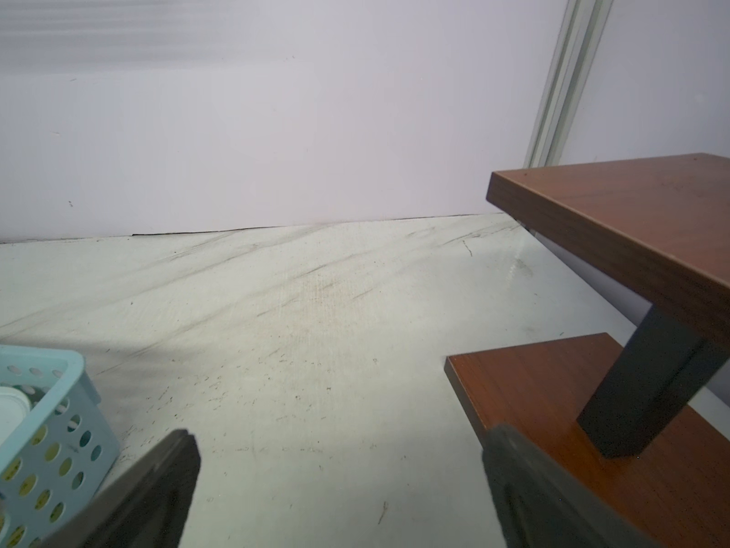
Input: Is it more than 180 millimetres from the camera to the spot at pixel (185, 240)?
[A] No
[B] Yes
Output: B
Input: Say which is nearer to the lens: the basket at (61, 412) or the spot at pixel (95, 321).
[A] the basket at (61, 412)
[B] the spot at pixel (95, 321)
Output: A
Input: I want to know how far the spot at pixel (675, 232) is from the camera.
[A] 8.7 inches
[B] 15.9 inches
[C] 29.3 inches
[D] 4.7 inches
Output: D
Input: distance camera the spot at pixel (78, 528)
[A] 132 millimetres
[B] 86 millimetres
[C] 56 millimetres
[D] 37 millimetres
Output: C
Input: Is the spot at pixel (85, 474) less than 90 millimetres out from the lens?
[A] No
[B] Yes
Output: A
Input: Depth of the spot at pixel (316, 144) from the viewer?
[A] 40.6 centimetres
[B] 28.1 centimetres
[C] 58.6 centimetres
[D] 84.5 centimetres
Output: A
